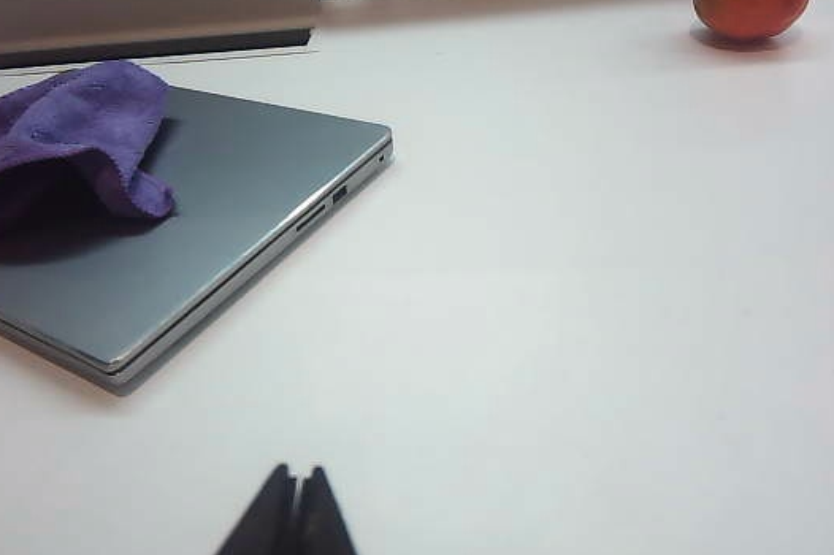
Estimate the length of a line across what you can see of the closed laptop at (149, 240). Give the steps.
Physical size ≈ 22.9 cm
Edges: (5, 335), (340, 117)
Size in the image = √((340 - 5)² + (335 - 117)²) = 400 px
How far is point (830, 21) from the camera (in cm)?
55.5
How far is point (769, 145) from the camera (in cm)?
41.5
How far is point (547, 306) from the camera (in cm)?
32.2
